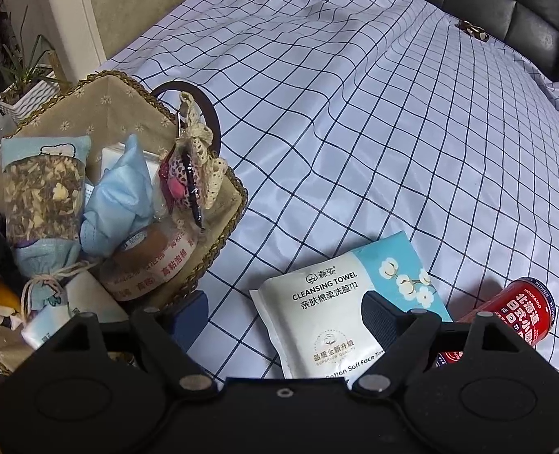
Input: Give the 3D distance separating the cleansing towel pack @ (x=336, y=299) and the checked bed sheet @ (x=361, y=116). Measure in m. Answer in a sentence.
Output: A straight line from the cleansing towel pack @ (x=336, y=299) to the checked bed sheet @ (x=361, y=116) would be 0.242 m long.
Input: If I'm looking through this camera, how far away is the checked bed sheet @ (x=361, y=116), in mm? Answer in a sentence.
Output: The camera sees the checked bed sheet @ (x=361, y=116) at a depth of 357 mm.
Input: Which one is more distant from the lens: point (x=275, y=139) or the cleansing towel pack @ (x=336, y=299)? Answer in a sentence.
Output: Between point (x=275, y=139) and the cleansing towel pack @ (x=336, y=299), the greater distance from the camera belongs to point (x=275, y=139).
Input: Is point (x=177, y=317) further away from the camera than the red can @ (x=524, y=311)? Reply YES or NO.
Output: NO
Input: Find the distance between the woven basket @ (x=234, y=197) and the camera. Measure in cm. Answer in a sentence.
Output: Along the camera's viewing axis, the woven basket @ (x=234, y=197) is 23.0 cm out.
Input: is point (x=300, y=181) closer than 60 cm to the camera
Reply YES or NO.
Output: YES
